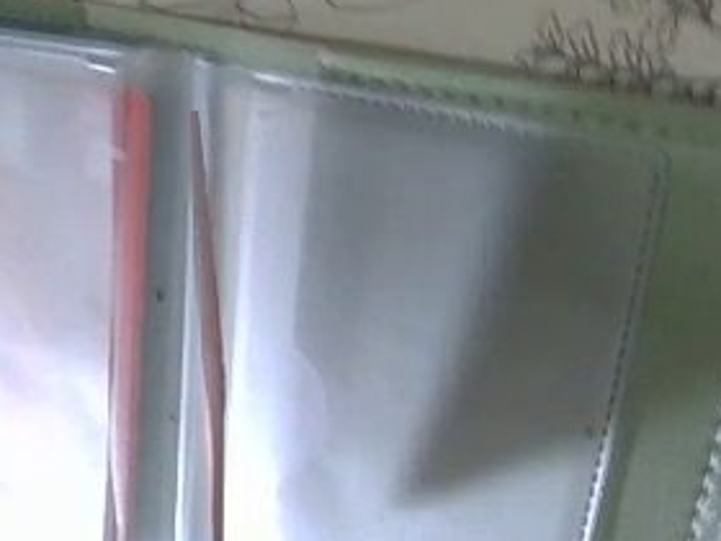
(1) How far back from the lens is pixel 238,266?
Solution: Estimated at 14.2 cm.
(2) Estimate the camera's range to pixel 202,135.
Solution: It's roughly 13.6 cm from the lens.
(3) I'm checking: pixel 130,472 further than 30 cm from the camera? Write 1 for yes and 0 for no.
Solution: 0
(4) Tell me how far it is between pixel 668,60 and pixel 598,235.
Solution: approx 2.1 cm
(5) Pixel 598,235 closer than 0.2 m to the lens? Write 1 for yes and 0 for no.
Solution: 1
